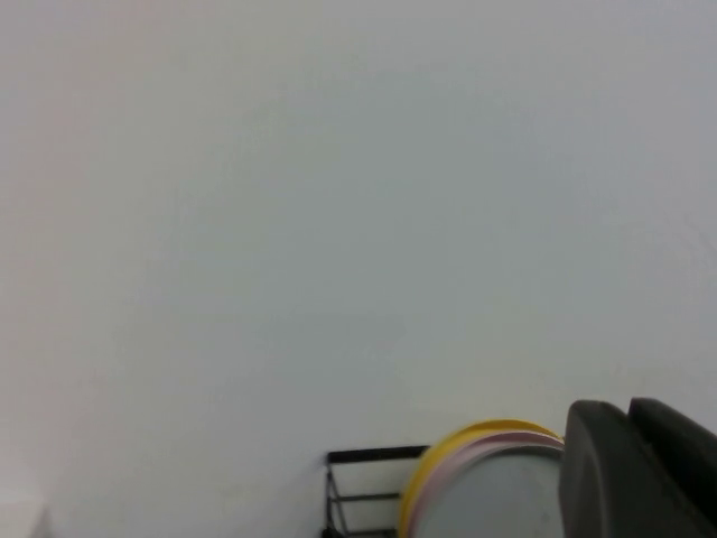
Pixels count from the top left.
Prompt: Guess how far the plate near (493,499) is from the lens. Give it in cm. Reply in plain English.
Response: Its depth is about 66.7 cm.

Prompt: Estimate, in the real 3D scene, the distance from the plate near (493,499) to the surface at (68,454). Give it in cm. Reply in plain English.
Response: 43.1 cm or so.

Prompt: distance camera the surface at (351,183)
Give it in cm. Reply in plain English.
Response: Estimated at 65.5 cm.

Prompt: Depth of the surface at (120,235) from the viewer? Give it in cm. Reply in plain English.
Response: Its depth is about 64.3 cm.

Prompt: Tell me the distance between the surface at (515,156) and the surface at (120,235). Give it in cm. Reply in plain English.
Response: About 38.9 cm.

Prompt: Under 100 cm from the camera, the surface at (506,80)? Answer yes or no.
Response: Yes.

